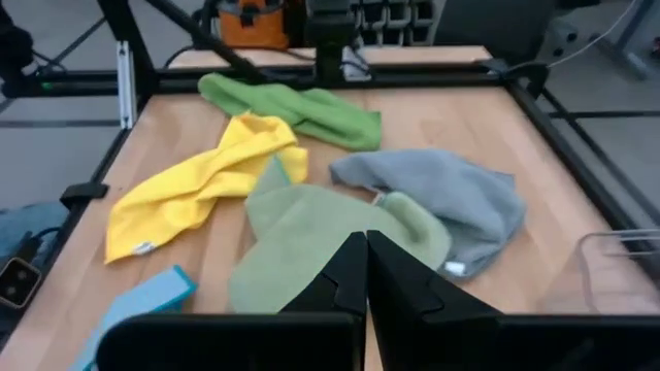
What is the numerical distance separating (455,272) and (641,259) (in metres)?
0.248

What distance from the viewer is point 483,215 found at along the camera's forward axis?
0.406 metres

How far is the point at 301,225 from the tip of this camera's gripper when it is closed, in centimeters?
26.5

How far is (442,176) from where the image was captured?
0.435m

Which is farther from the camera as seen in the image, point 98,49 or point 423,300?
point 98,49

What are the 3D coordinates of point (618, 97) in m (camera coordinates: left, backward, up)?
(-1.878, -2.175, 0.589)

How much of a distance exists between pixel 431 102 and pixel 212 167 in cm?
42.0

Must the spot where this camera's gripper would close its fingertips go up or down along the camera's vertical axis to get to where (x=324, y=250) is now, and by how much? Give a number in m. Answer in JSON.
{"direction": "down", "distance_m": 0.049}

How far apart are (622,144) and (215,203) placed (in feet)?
7.451

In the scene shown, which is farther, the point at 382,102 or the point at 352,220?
the point at 382,102

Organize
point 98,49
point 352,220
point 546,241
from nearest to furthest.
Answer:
point 352,220 → point 546,241 → point 98,49

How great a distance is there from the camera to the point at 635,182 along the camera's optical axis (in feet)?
5.433

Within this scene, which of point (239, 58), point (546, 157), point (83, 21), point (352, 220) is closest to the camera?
point (352, 220)

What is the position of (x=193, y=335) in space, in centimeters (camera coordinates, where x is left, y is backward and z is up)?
(1.5, -3.5, -1.6)

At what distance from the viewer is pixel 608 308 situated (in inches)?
14.66

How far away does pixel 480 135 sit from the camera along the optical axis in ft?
1.890

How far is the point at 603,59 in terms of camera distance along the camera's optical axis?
2.519 metres

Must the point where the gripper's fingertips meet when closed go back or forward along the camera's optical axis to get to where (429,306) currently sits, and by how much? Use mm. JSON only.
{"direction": "back", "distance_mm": 49}

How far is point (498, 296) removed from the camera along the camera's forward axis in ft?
1.253

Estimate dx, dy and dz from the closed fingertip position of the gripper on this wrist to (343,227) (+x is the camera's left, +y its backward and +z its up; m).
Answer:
(-0.003, -0.266, -0.026)

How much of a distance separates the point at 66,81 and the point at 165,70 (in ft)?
0.625

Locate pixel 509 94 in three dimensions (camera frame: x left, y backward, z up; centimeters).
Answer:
(-35.5, -66.4, 18.5)

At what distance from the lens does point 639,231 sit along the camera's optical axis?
0.419 metres

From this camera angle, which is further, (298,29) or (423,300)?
(298,29)

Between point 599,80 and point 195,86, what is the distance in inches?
108.62

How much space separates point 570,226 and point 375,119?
1.076ft

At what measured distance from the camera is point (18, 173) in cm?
163.3
